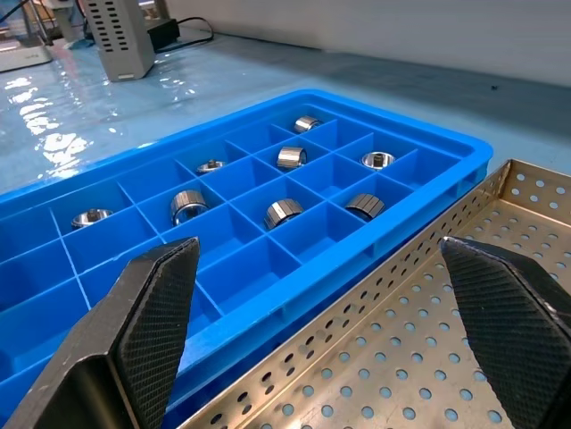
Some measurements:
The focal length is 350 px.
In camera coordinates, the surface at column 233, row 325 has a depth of 15.8 centimeters.
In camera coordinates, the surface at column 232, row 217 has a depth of 27.3 centimeters.
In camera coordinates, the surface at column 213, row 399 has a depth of 15.5 centimeters.
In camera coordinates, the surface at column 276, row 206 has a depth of 26.4 centimeters.
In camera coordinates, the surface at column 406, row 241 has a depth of 22.6 centimeters.
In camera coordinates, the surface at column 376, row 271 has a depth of 20.2 centimeters.
